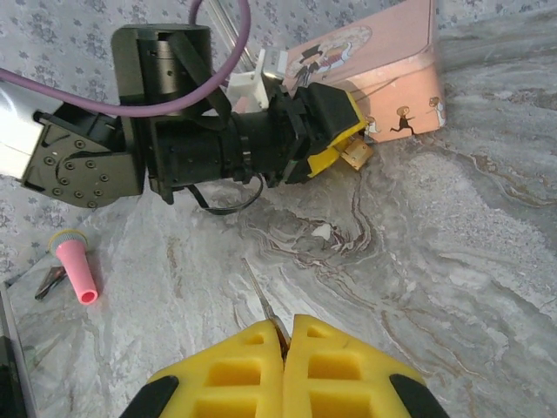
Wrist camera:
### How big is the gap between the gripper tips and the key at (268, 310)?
The straight-line distance between the gripper tips and the key at (268, 310) is 204 mm.

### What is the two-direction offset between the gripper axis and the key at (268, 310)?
To center the key at (268, 310) on the tool axis, the gripper moves 10 mm left and 130 mm down.

